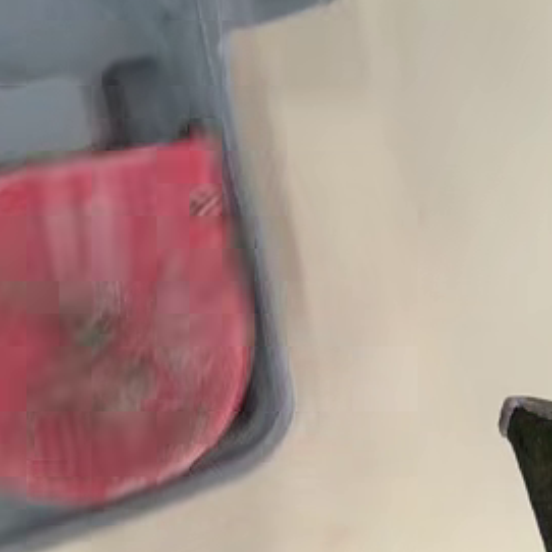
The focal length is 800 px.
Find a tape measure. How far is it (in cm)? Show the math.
Location: (86, 349)
Edges: (42, 163), (111, 498)
Span in the image = sqrt((111 - 42)^2 + (498 - 163)^2) = 342 px
Physical span ≈ 6.0 cm
Distance = focal length * physical span / span in the image = 800 * 6.0 / 342 = 14.0 cm
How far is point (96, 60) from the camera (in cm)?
15.4
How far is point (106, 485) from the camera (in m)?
0.142
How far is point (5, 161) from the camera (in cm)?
14.6
